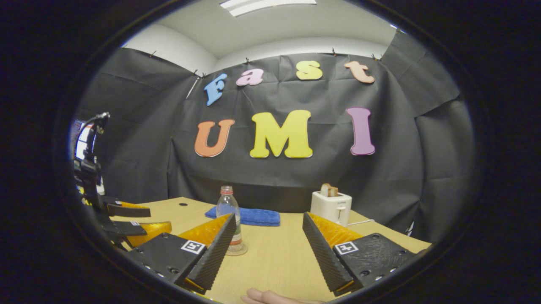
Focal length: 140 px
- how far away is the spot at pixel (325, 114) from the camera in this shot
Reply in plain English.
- The z-distance from the camera to the spot at pixel (325, 114) is 70.1 centimeters.
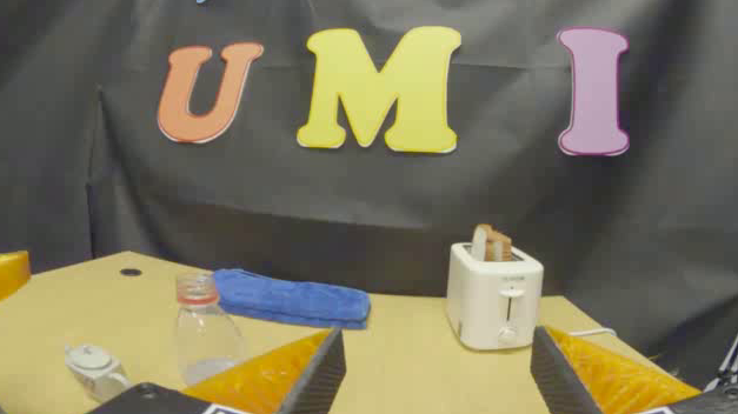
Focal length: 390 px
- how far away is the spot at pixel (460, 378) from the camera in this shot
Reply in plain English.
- The z-distance from the camera to the spot at pixel (460, 378) is 47.0 centimeters.
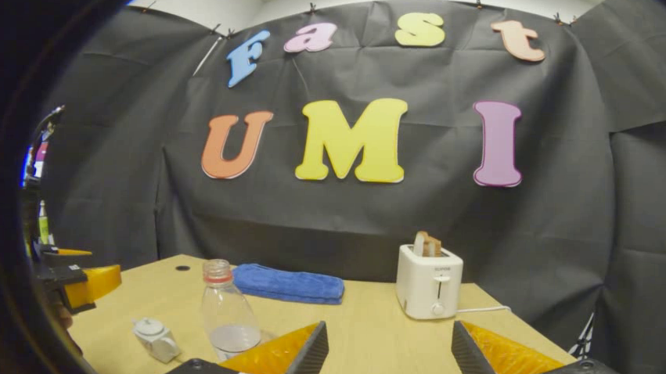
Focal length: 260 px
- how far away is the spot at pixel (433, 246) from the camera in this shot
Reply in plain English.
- The z-distance from the camera to the spot at pixel (433, 246) is 54.9 centimeters.
